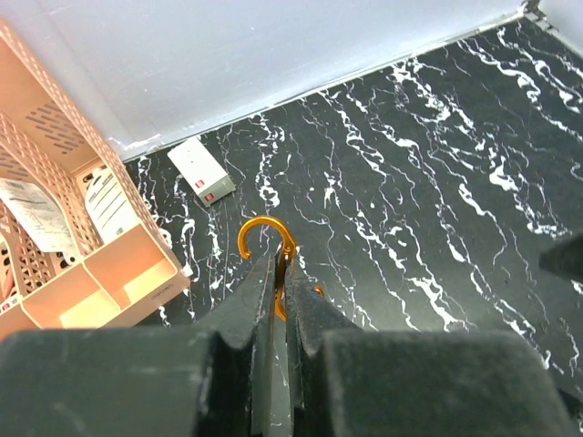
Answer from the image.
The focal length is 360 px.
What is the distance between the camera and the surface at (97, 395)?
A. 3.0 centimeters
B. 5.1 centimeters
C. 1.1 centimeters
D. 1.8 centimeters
A.
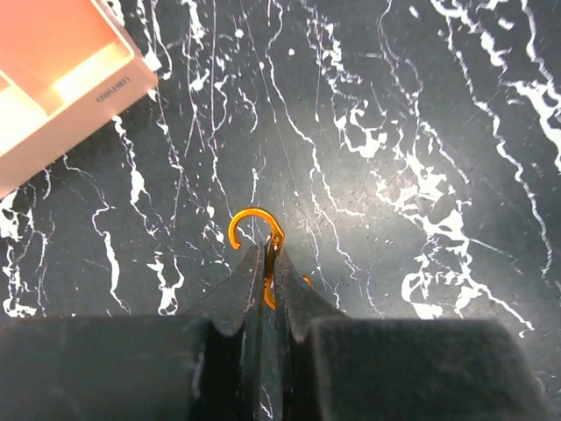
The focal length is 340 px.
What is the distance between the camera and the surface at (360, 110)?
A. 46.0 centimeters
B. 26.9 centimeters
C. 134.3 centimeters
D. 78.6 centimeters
B.
